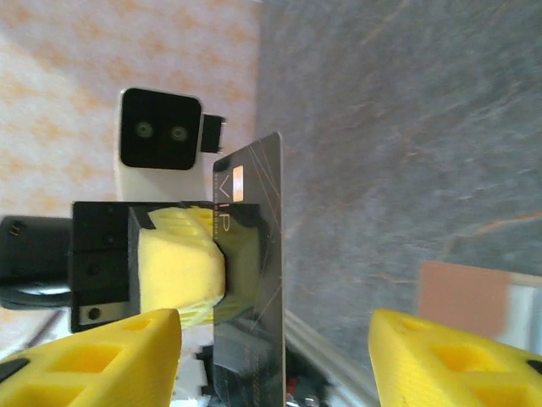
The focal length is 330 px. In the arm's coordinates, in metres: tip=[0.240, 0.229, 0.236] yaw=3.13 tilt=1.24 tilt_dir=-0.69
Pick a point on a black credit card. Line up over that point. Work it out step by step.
Black credit card: at (255, 280)
Where the gripper would land: (275, 325)
Gap right in the image: about 0.001 m
Gap up in the image: about 0.013 m
Image right, in the arm's axes = (cos(yaw), sin(yaw)) = (cos(3.13), sin(3.13)) = (-1.000, 0.012)
Image up, in the arm's axes = (-sin(yaw), cos(yaw)) = (-0.012, -1.000)
Move = gap right * image right + gap up * image up = 0.001 * (-1.000, 0.012) + 0.013 * (-0.012, -1.000) = (-0.001, -0.013) m
Goal = tip + move = (0.240, 0.229) + (-0.001, -0.013) = (0.239, 0.216) m
Distance to move = sqrt((-0.001)^2 + (-0.013)^2) = 0.013 m
Lined up already (within 0.02 m)? 0.013 < 0.02, so yes
